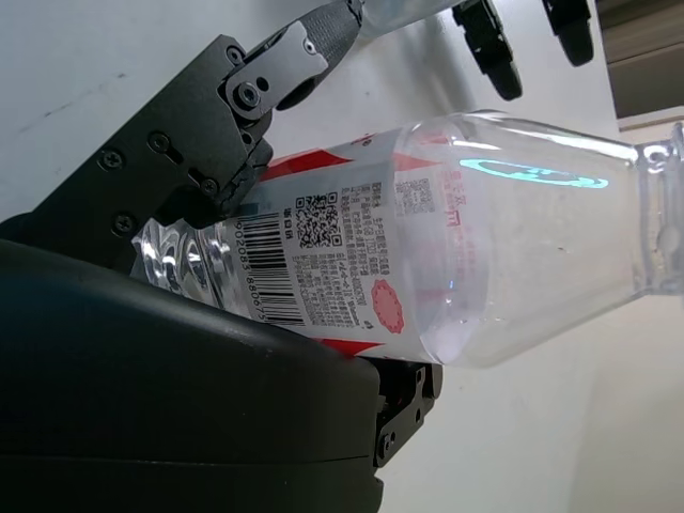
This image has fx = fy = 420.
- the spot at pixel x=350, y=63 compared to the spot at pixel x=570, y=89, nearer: spot at pixel x=350, y=63
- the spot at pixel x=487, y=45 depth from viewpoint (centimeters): 31.5
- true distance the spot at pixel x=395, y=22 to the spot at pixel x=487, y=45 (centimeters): 10.3
